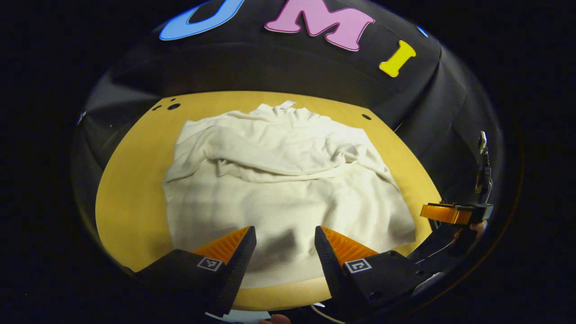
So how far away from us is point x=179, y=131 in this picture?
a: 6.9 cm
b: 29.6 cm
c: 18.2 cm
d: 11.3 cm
b: 29.6 cm
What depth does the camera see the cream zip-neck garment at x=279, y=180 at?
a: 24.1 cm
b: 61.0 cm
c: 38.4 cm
a: 24.1 cm
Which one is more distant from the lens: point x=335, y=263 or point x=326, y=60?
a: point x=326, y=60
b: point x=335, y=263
a: point x=326, y=60
